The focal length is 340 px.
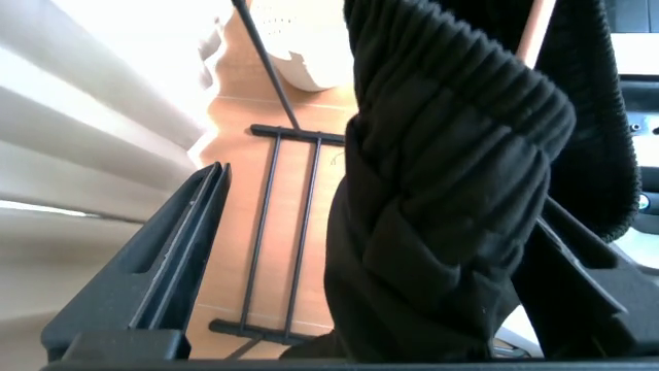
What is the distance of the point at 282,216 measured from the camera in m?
1.257

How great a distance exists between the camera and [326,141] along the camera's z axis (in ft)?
4.229

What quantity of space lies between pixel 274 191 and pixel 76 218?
637 mm

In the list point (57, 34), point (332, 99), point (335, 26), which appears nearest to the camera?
point (57, 34)

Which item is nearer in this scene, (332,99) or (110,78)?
(110,78)

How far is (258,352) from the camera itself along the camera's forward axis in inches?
45.18

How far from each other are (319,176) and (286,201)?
15.6 cm

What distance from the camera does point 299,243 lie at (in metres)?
1.231

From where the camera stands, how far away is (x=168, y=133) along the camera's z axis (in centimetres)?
107.0

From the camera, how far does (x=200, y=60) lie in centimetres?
119.7

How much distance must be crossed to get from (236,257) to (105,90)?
0.689 m

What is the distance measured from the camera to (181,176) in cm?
117.4

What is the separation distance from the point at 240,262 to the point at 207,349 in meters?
0.323

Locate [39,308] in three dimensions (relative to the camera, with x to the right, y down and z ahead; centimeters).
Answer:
(-61.0, 26.0, 70.7)

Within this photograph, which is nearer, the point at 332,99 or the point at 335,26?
the point at 335,26

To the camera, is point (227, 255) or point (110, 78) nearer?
point (110, 78)

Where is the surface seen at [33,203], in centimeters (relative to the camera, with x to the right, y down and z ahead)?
(-59.8, 3.5, 67.7)

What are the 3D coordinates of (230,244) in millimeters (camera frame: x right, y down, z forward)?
(-357, 217, 1245)

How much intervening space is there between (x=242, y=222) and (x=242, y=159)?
246 mm

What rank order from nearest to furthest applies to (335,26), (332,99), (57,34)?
(57,34) → (335,26) → (332,99)

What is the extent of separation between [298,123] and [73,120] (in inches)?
27.24

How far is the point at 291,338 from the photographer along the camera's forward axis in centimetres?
114.8

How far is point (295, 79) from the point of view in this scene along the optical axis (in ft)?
4.088
